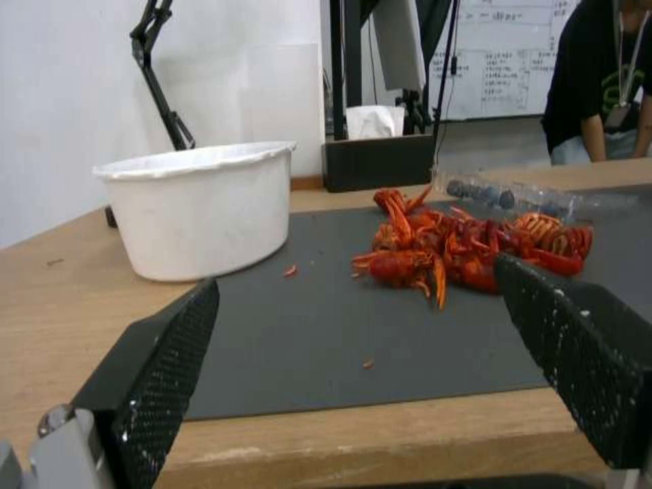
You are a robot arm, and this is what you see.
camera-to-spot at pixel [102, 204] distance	76.7 centimetres
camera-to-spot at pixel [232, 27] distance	71.5 centimetres
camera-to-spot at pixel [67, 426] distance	6.0 centimetres
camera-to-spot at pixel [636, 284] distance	28.0 centimetres
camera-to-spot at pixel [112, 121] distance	73.5 centimetres
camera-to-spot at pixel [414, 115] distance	198.8 centimetres
